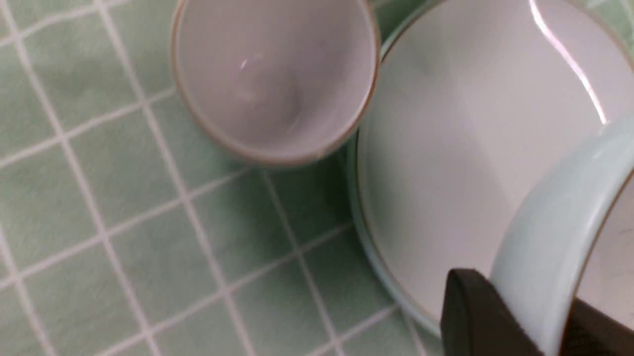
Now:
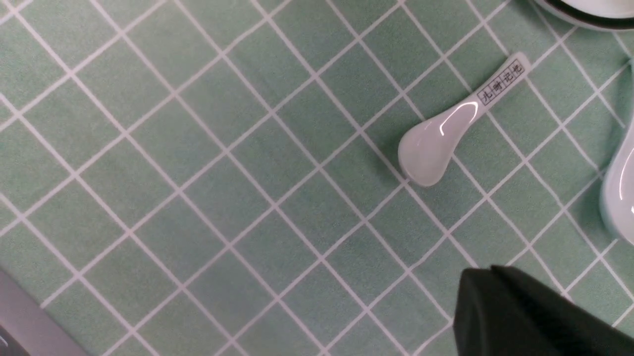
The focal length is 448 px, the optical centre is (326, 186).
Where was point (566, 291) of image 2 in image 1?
out of view
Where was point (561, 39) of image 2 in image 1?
out of view
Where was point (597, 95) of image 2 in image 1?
out of view
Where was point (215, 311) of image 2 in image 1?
out of view
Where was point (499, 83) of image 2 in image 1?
out of view
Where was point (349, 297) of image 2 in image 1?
out of view
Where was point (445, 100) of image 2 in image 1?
out of view
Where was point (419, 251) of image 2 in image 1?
out of view
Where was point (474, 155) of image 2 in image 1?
out of view
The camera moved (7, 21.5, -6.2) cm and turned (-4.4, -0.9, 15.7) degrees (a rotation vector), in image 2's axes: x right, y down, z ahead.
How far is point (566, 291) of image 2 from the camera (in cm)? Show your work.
In image 1: out of view, so can't triangulate
Estimated depth ≈ 33.8 cm
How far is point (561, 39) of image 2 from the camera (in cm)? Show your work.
In image 1: out of view, so can't triangulate
Estimated depth ≈ 33.4 cm
